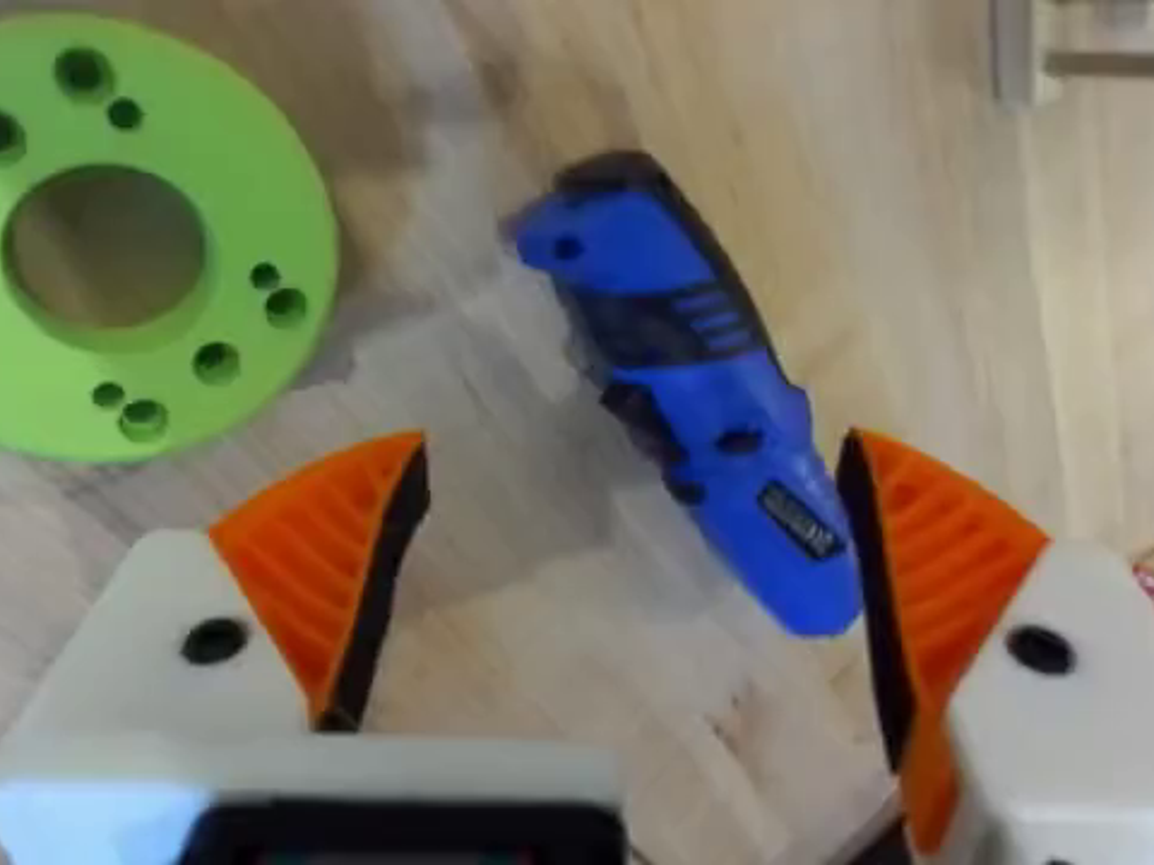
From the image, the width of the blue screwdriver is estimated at 4.6 cm.
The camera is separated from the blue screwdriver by 25.3 cm.
